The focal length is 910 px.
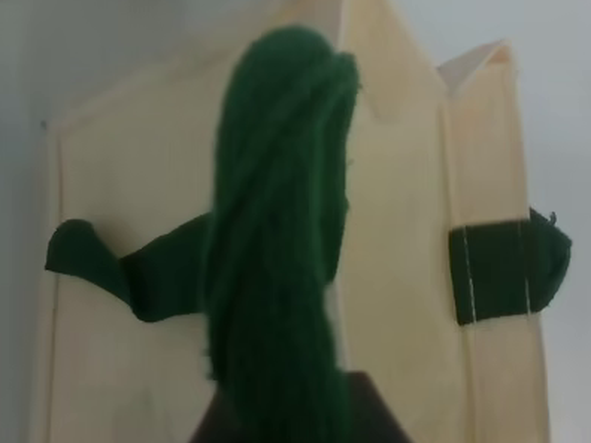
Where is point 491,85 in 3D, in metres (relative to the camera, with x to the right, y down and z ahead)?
(0.106, -0.073, 0.495)

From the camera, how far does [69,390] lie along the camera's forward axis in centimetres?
43.7

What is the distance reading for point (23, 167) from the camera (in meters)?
0.492

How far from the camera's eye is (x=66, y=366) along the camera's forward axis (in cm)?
44.1

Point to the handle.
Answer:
(276, 230)

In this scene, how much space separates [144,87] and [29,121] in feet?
0.250

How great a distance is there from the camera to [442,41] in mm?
541

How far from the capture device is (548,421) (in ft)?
1.568

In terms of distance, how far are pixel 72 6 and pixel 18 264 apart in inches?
6.03

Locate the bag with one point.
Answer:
[411,305]

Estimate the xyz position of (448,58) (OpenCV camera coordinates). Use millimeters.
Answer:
(90, -96, 540)

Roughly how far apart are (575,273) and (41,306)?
0.291m

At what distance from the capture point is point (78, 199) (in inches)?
18.51

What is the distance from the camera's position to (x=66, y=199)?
0.475 meters

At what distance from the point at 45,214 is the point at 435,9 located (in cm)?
25.8

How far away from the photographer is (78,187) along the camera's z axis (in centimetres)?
47.2
